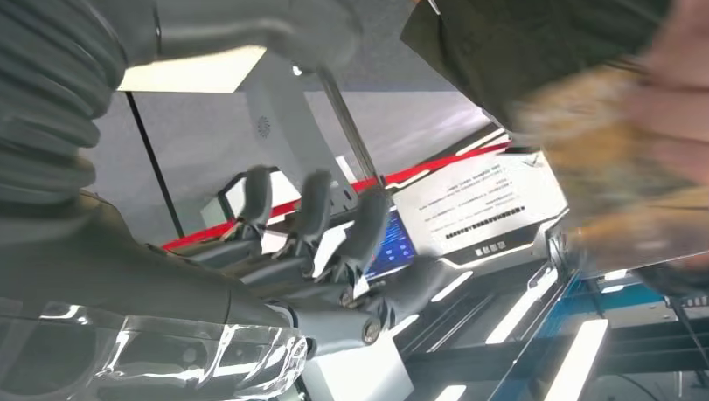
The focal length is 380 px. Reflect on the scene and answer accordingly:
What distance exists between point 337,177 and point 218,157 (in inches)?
67.33

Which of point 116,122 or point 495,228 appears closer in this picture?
point 116,122

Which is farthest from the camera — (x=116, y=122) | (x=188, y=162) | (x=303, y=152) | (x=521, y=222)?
(x=521, y=222)

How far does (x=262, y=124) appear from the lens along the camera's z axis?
5.171 feet

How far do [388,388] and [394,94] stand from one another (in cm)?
276.3

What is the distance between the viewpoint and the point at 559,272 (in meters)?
4.48

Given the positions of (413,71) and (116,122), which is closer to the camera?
(116,122)

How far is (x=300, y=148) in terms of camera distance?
59.24 inches

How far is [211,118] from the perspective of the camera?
2.34 metres

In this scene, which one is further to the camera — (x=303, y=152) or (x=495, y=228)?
(x=495, y=228)

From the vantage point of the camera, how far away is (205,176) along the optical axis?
122.92 inches

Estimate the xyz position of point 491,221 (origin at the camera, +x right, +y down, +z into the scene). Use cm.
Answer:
(251.8, 38.7, 692.7)

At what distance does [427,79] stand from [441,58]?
113.27 inches

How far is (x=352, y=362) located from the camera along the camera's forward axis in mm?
3428

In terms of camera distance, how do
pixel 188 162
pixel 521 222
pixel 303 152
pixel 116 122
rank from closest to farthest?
1. pixel 303 152
2. pixel 116 122
3. pixel 188 162
4. pixel 521 222

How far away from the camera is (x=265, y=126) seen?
5.132ft

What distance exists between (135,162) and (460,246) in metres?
6.24

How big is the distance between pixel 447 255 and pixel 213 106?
6.27m

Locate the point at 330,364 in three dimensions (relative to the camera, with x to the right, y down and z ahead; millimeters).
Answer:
(-217, 1450, 3293)

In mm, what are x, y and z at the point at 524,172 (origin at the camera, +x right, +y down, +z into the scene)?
(2872, -473, 6394)

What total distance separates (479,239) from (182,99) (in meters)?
6.21

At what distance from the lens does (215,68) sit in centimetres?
64.7

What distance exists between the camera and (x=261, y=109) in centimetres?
156.2
